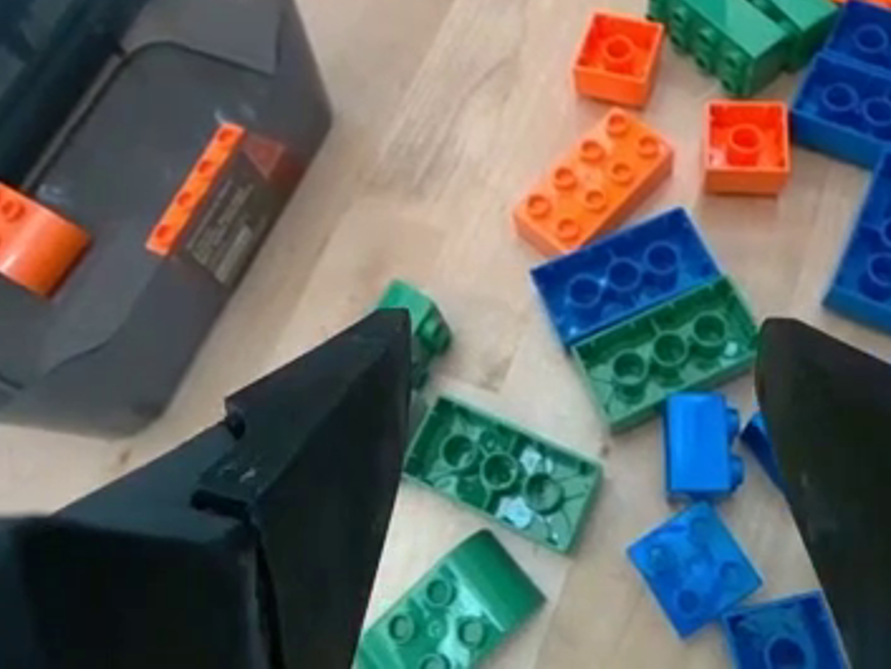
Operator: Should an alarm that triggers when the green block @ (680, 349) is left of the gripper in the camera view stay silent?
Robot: yes
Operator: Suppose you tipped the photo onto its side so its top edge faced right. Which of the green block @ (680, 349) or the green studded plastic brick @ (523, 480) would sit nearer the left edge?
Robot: the green studded plastic brick
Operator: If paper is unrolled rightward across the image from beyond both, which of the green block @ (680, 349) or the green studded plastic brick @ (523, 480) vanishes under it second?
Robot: the green block
